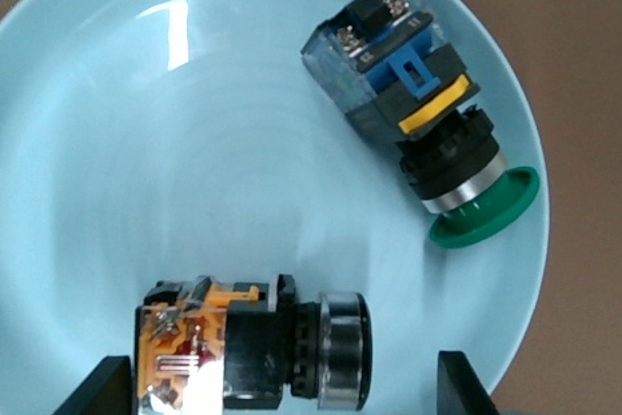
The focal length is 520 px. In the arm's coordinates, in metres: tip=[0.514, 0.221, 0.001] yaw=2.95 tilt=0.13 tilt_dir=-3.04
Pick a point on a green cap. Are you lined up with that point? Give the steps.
Green cap: at (487, 211)
Spot straight below the gripper: (287, 365)
Offset right in the image ~ 0.061 m
Offset up in the image ~ 0.049 m
Image right, in the arm's axes = (cos(yaw), sin(yaw)) = (cos(2.95), sin(2.95)) = (-0.982, 0.190)
Image up, in the arm's axes = (-sin(yaw), cos(yaw)) = (-0.190, -0.982)
Move = offset right * image right + offset up * image up = 0.061 * (-0.982, 0.190) + 0.049 * (-0.190, -0.982) = (-0.069, -0.037) m
New position = tip + move = (0.514, 0.221) + (-0.069, -0.037) = (0.445, 0.184) m
Length of the move = sqrt((-0.069)**2 + (-0.037)**2) = 0.078 m
Lined up (within 0.02 m)? 0.078 >= 0.02, so no
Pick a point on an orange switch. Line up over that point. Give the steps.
Orange switch: at (251, 351)
Spot straight below the gripper: (287, 365)
Offset right in the image ~ -0.011 m
Offset up in the image ~ 0.013 m
Image right, in the arm's axes = (cos(yaw), sin(yaw)) = (cos(2.95), sin(2.95)) = (-0.982, 0.190)
Image up, in the arm's axes = (-sin(yaw), cos(yaw)) = (-0.190, -0.982)
Move = offset right * image right + offset up * image up = -0.011 * (-0.982, 0.190) + 0.013 * (-0.190, -0.982) = (0.008, -0.015) m
New position = tip + move = (0.514, 0.221) + (0.008, -0.015) = (0.522, 0.206) m
Length of the move = sqrt(0.008**2 + (-0.015)**2) = 0.017 m
Lined up before the move (within 0.02 m)? 0.017 < 0.02, so yes
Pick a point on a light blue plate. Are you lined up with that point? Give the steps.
Light blue plate: at (90, 111)
Spot straight below the gripper: (287, 365)
Offset right in the image ~ -0.060 m
Offset up in the image ~ 0.082 m
Image right, in the arm's axes = (cos(yaw), sin(yaw)) = (cos(2.95), sin(2.95)) = (-0.982, 0.190)
Image up, in the arm's axes = (-sin(yaw), cos(yaw)) = (-0.190, -0.982)
Move = offset right * image right + offset up * image up = -0.060 * (-0.982, 0.190) + 0.082 * (-0.190, -0.982) = (0.043, -0.092) m
New position = tip + move = (0.514, 0.221) + (0.043, -0.092) = (0.557, 0.129) m
Length of the move = sqrt(0.043**2 + (-0.092)**2) = 0.102 m
Lined up (within 0.02 m)? 0.102 >= 0.02, so no
